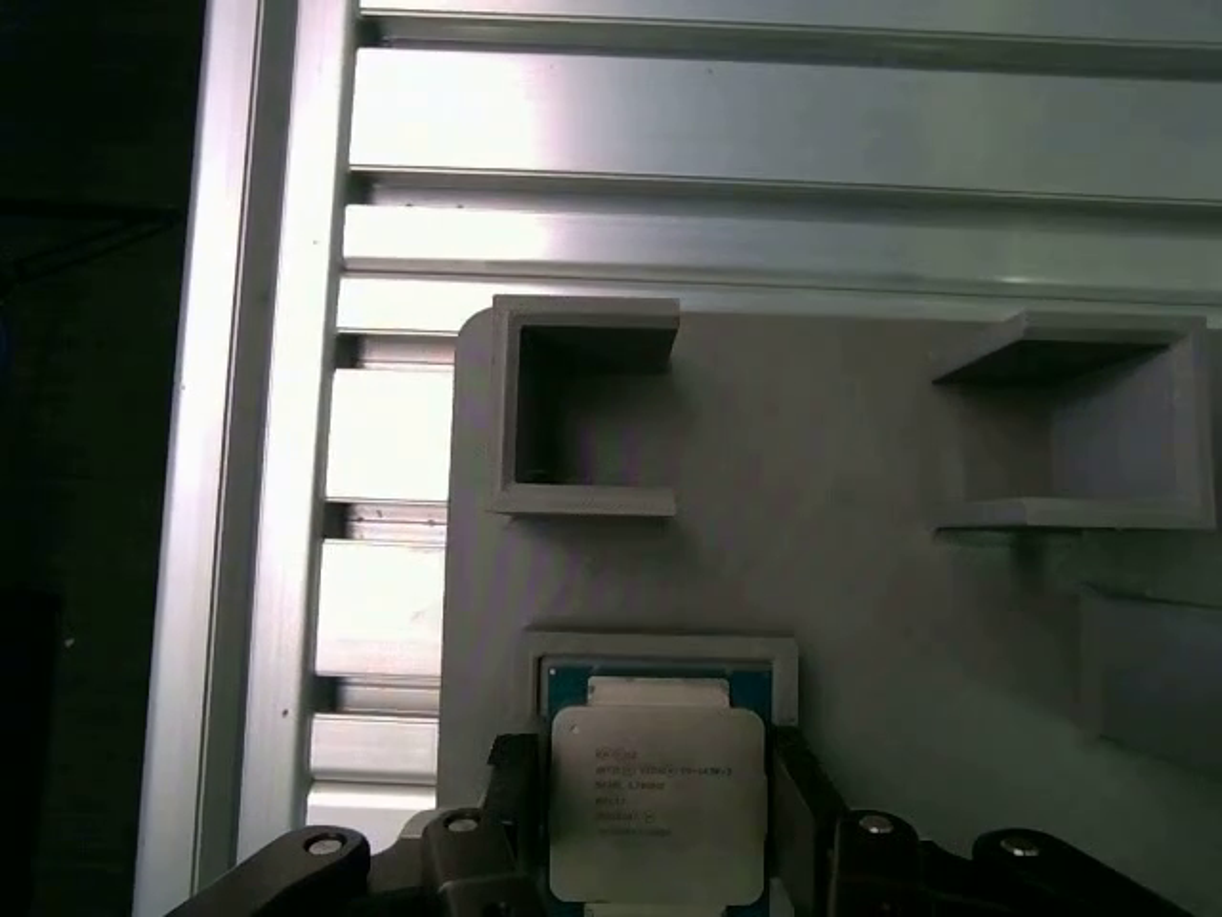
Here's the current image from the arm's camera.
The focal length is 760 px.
the matte grey plastic block at [1079, 409] real width: 2 inches
